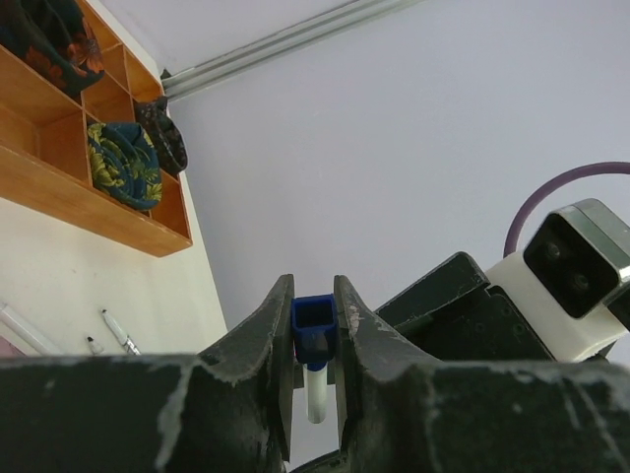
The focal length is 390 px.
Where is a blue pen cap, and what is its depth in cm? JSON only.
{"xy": [313, 314], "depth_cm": 12.9}
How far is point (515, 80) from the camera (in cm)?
68.1
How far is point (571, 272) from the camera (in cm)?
17.1
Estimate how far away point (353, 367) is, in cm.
6.8
